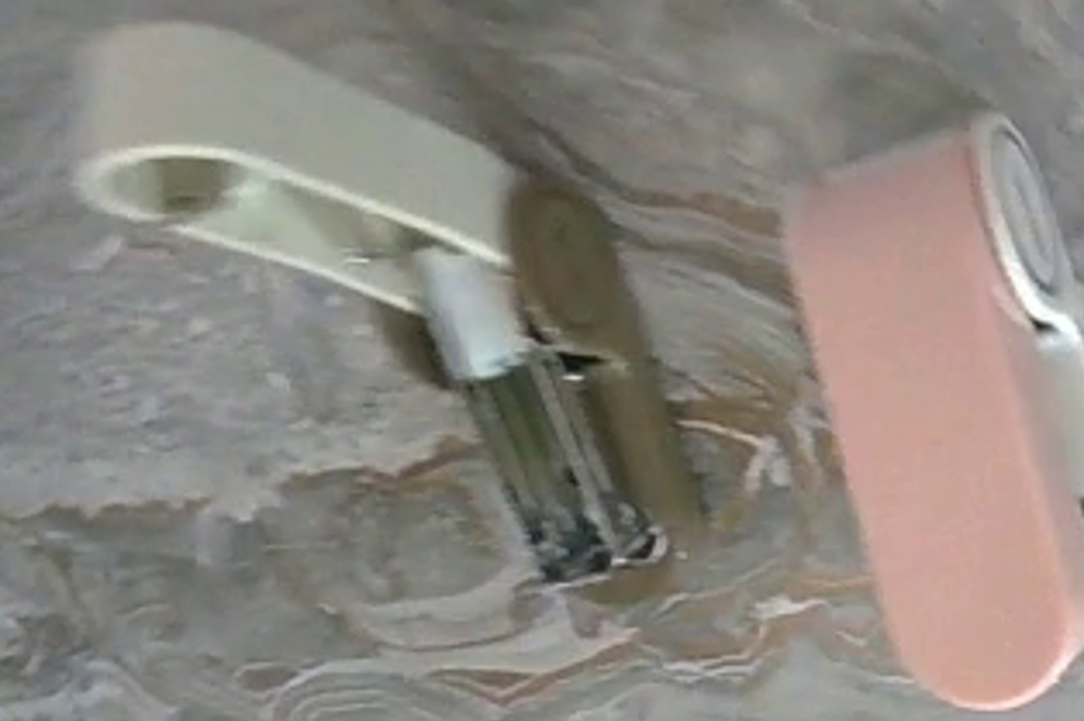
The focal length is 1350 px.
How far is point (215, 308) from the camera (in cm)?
23.9
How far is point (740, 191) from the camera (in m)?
0.192
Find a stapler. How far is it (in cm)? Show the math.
Position in the image: (957, 419)
Endpoints: (898, 150), (1050, 684)
Size in pixels = √((1050 − 898)² + (684 − 150)²) = 555 px
True size ≈ 6.3 cm
Distance from the camera = focal length × true size ÷ size in pixels = 1350 × 6.3 ÷ 555 = 15.3 cm
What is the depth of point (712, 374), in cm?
20.1
